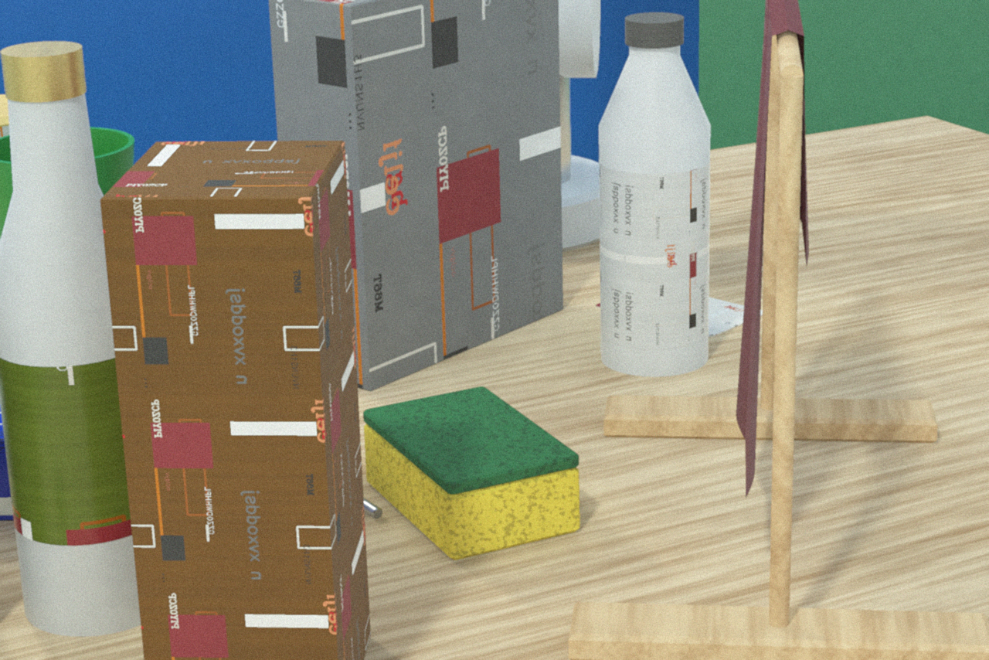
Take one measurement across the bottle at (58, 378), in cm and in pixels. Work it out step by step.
Physical size ≈ 23.5 cm
Opposite edges: (29, 42), (81, 636)
Size in pixels = √((81 − 29)² + (636 − 42)²) = 596 px
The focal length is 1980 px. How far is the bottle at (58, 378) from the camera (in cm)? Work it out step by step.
Distance = focal length × physical size / size in pixels = 1980 × 23.5 / 596 = 78.1 cm
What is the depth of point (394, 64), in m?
1.00
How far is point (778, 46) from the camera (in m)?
0.73
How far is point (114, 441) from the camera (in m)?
0.77
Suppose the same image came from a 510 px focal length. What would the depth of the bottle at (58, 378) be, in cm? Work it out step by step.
Distance = focal length × physical size / size in pixels = 510 × 23.5 / 596 = 20.1 cm
